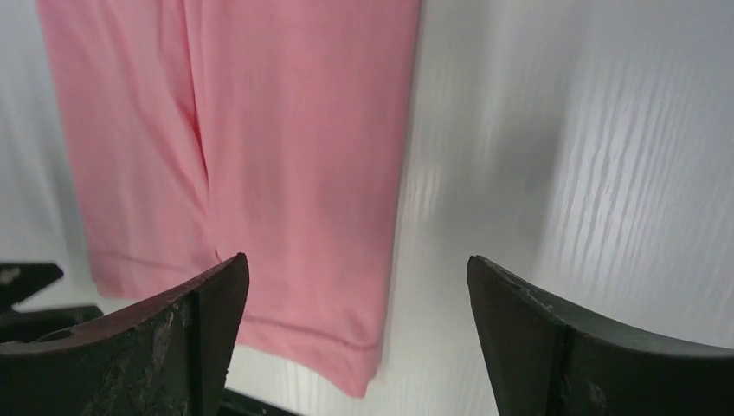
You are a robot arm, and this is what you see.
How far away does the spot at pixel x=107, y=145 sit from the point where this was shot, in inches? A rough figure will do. The spot at pixel x=107, y=145 appears at a camera distance of 9 in.
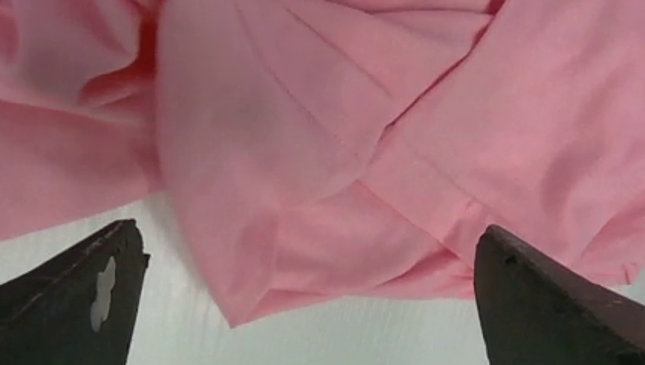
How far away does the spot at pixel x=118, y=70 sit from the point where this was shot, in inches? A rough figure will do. The spot at pixel x=118, y=70 appears at a camera distance of 7 in.
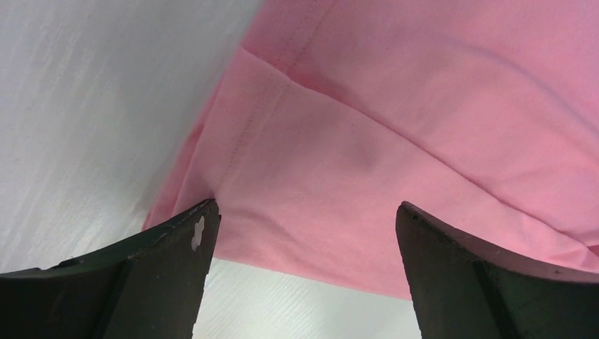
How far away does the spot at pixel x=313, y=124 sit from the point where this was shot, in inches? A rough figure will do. The spot at pixel x=313, y=124 appears at a camera distance of 6 in.
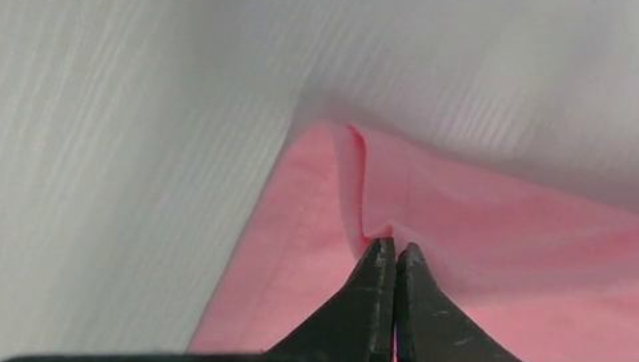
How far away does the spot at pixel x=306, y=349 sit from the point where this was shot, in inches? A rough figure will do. The spot at pixel x=306, y=349 appears at a camera distance of 3 in.
